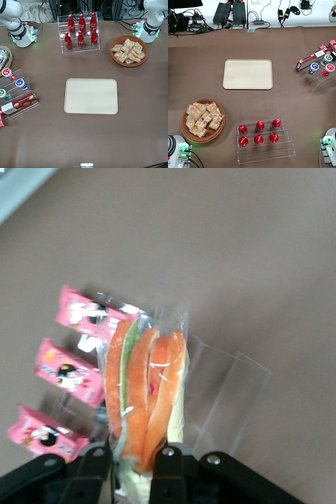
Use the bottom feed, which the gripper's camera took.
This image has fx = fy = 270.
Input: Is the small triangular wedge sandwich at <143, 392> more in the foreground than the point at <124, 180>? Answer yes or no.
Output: Yes.
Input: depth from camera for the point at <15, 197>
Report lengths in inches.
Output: 17.2 inches.
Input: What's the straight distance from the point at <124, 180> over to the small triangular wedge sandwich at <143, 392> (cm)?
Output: 40.6 centimeters.
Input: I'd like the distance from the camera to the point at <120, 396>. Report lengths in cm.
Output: 12.8 centimeters.
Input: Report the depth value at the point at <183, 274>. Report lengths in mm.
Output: 427 millimeters.
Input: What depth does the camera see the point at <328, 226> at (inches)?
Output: 16.1 inches.
